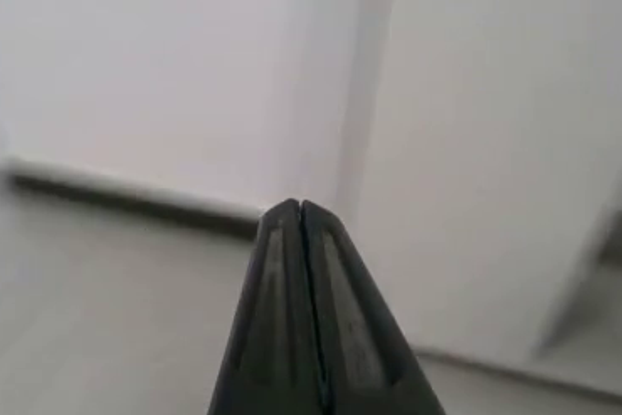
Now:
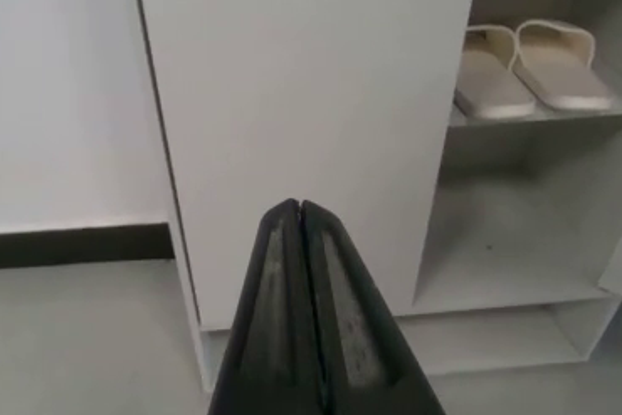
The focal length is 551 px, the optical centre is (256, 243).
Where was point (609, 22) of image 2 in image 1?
out of view
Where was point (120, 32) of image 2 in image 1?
[329, 57]
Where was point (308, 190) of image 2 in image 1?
[462, 239]
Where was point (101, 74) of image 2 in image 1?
[303, 88]
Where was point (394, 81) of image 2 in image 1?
[571, 166]
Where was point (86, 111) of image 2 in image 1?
[280, 116]
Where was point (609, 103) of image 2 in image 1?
out of view
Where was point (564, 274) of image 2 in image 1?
out of view
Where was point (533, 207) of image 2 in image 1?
out of view
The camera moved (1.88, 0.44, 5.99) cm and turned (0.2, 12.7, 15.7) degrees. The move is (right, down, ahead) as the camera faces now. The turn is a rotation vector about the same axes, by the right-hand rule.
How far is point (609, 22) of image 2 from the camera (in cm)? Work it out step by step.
Same point in image 1: out of view, so can't triangulate
Depth by eye ≈ 40.3 cm
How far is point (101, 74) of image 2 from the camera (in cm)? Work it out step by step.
Same point in image 1: (303, 88)
Lens distortion: small
Corrected for the turn = (303, 88) rotated by (-0.2, -12.7, -15.7) degrees = (138, 98)
Disparity in x = 138 - 101 = 37 px
Pixels from centre = 138 - 256 = -118 px
Depth = (focal length * move right - pixels from centre * move ahead) / disparity = (551 * 1.88 - (-118) * 5.99) / 37 = (1035.88 - (-706.82)) / 37 = 1742.7 / 37 = 47.1 cm
